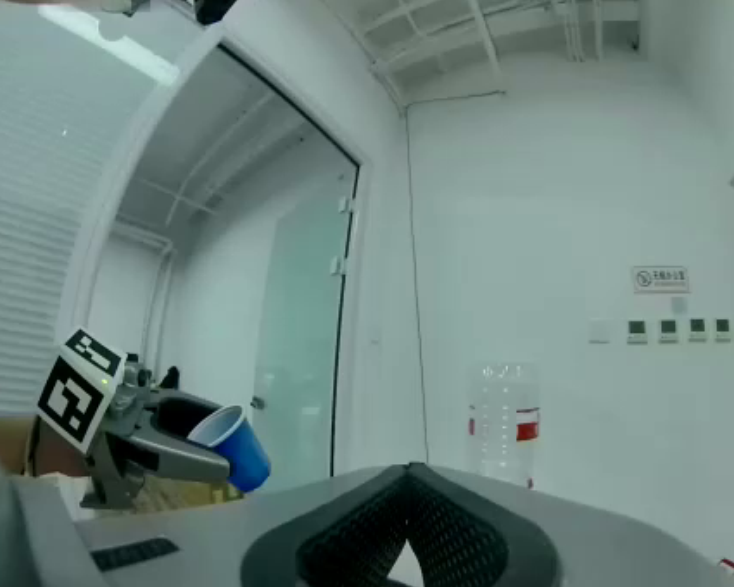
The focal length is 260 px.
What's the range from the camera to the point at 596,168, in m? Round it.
0.93 m

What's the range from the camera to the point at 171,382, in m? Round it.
2.97 m

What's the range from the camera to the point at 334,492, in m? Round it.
0.07 m

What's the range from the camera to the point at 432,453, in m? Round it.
1.01 m

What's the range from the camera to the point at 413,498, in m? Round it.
0.08 m

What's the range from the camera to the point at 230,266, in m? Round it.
2.53 m

